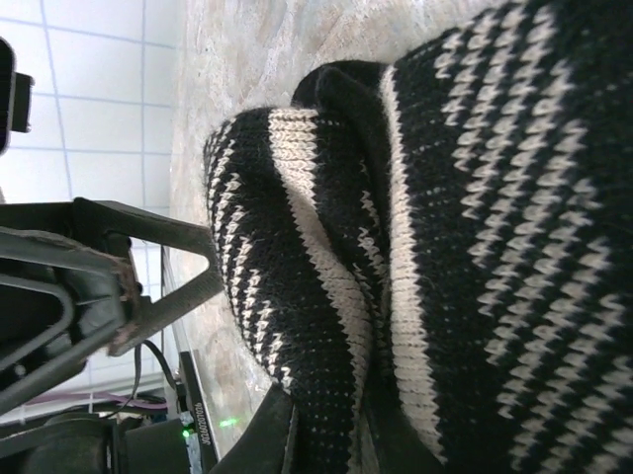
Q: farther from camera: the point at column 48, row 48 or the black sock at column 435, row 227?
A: the point at column 48, row 48
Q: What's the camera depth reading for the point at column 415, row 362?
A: 0.067 meters
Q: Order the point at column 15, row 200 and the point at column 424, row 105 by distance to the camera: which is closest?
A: the point at column 424, row 105
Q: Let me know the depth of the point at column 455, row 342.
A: 0.061 meters
